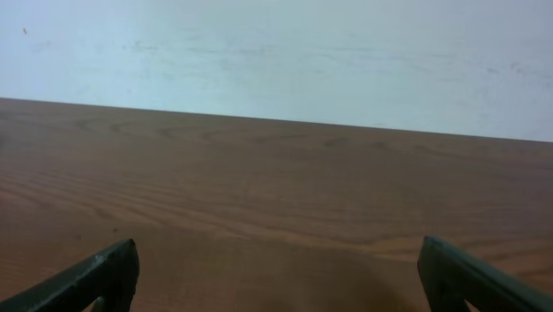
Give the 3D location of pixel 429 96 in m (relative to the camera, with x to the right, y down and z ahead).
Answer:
(0.279, -0.107, 0.517)

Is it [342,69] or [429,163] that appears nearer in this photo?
[429,163]

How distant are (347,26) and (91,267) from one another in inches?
20.53

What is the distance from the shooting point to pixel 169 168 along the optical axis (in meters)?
0.45

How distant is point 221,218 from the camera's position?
0.36 m

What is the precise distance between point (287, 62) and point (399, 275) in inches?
16.03

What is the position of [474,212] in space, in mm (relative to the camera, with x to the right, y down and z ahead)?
(257, 73, 367)

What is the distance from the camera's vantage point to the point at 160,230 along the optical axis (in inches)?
13.29

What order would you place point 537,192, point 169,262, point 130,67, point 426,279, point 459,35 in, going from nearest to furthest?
point 426,279 → point 169,262 → point 537,192 → point 459,35 → point 130,67

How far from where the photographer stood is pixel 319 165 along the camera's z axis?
0.46m

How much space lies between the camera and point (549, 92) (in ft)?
1.55

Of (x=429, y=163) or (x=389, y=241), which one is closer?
(x=389, y=241)

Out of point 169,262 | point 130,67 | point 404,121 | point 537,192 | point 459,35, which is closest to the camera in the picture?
point 169,262

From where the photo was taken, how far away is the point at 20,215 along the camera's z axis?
35.5cm

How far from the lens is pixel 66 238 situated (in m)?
0.33

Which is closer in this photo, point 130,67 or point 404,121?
point 404,121

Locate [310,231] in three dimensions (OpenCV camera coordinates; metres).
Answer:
(0.040, 0.089, 0.338)

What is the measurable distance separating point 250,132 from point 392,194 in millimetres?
288

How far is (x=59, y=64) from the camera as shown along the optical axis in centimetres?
66.0

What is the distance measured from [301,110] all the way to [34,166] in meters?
0.47

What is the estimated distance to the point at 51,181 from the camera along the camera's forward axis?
417mm

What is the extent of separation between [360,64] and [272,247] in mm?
369

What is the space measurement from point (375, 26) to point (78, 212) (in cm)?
52.8
